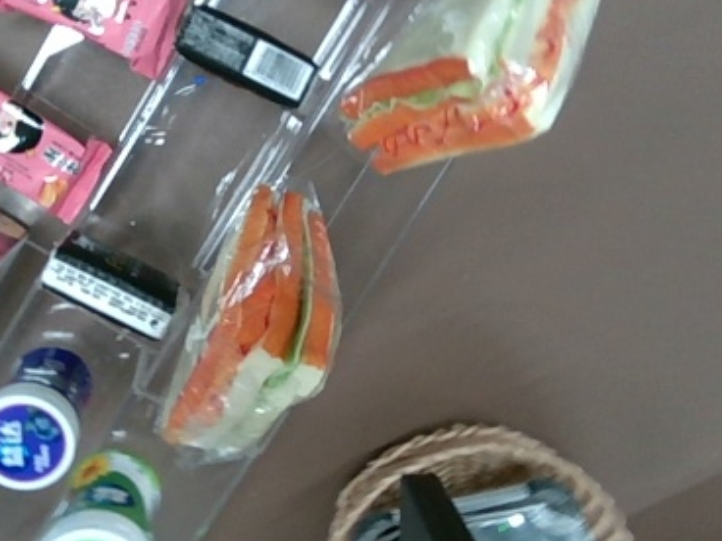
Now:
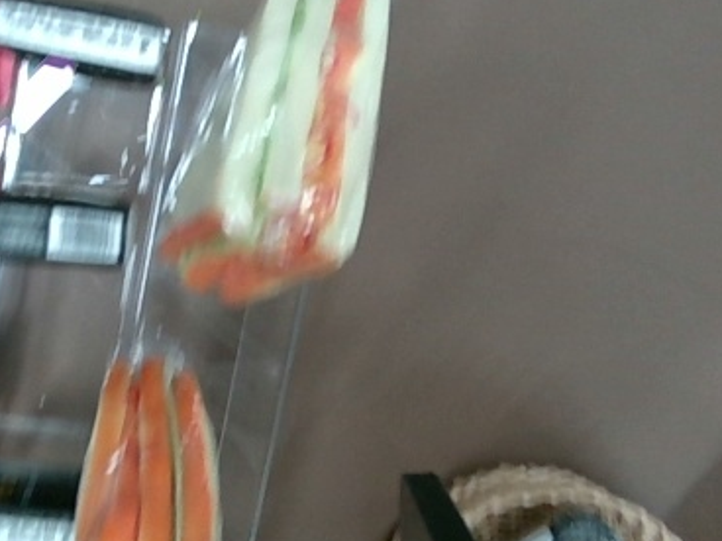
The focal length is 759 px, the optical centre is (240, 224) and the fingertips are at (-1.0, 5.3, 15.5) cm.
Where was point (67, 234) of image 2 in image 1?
[264, 65]
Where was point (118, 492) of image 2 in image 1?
[260, 272]
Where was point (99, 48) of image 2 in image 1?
out of view
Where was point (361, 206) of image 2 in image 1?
[559, 103]
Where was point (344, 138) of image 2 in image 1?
[561, 47]
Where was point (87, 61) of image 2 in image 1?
out of view
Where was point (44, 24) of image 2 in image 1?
out of view
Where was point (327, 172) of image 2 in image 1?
[546, 64]
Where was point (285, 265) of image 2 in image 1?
[479, 130]
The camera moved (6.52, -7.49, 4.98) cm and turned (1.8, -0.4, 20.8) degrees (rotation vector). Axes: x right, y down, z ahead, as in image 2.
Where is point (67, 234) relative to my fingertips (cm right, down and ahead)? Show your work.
In image 1: (264, 65)
Lens distortion: small
With the camera's turn undone = (264, 65) rotated by (-1.8, 0.4, -20.8) degrees = (216, 90)
Parallax in x = 216 - 67 = 149 px
Pixels from centre = 216 - 240 = -24 px
Depth = (focal length * move right - pixels from centre * move ahead) / parallax = (759 * 6.52 - (-24) * 4.98) / 149 = (4948.68 - (-119.52)) / 149 = 5068.2 / 149 = 34.0 cm
Right of the camera = (x - centre x) * depth / focal length = (67 - 240) * 34.0 / 759 = -7.7 cm
Down from the camera = (y - centre y) * depth / focal length = (234 - 224) * 34.0 / 759 = 0.4 cm
From the fingertips = (right, down, depth) - fingertips = (-7.7, 0.4, 34.0) - (-1.0, 5.3, 15.5) = (-6.7, -4.9, 18.5) cm
Would the fingertips close on that exact spot? no
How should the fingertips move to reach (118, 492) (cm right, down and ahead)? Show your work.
In image 1: (260, 272)
Lens distortion: small
With the camera's turn undone = (260, 272) rotated by (-1.8, 0.4, -20.8) degrees = (285, 284)
Parallax in y = 284 - 492 = -208 px
Pixels from centre = 284 - 224 = 60 px
Depth = (focal length * move down - pixels from centre * move ahead) / parallax = (759 * (-7.49) - 60 * 4.98) / (-208) = (-5684.91 - 298.8) / (-208) = -5983.71 / (-208) = 28.8 cm
Right of the camera = (x - centre x) * depth / focal length = (118 - 240) * 28.8 / 759 = -4.6 cm
Down from the camera = (y - centre y) * depth / focal length = (492 - 224) * 28.8 / 759 = 10.2 cm
From the fingertips = (right, down, depth) - fingertips = (-4.6, 10.2, 28.8) - (-1.0, 5.3, 15.5) = (-3.6, 4.9, 13.3) cm
Would the fingertips close on that exact spot? no
